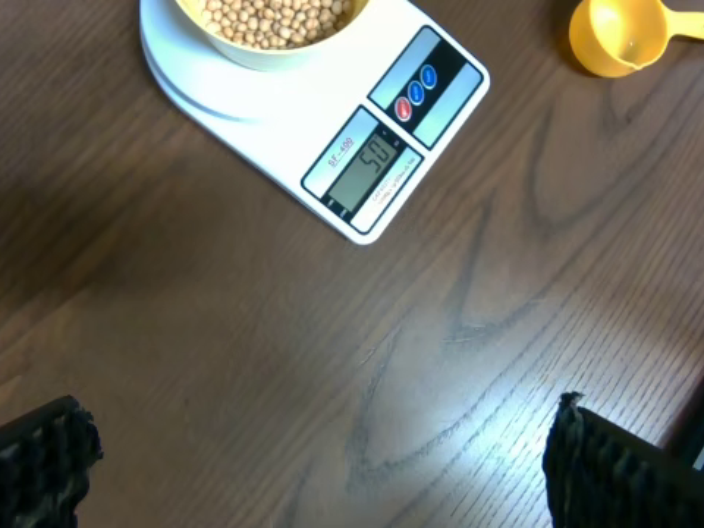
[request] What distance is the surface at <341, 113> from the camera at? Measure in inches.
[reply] 12.1
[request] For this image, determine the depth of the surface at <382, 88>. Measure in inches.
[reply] 12.4
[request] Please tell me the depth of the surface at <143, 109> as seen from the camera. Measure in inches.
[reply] 12.4
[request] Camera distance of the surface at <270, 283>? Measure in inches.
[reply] 12.4
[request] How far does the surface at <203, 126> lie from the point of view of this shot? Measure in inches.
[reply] 12.5
